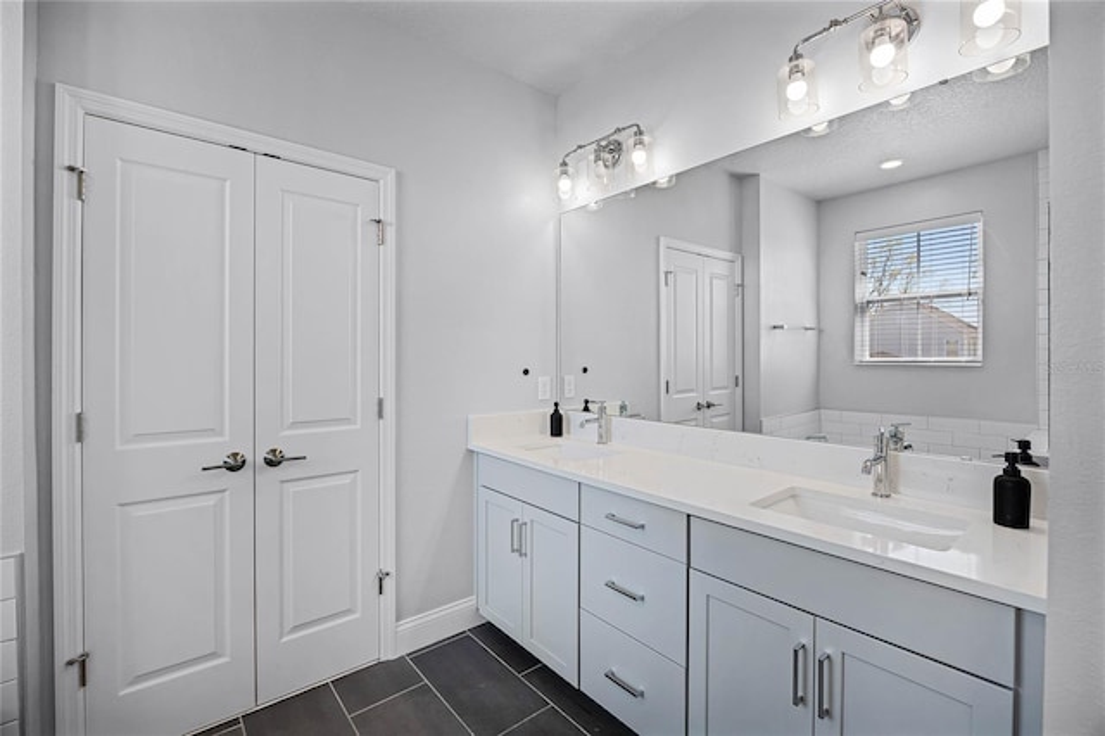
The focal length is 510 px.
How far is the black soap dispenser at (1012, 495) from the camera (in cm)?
127.5
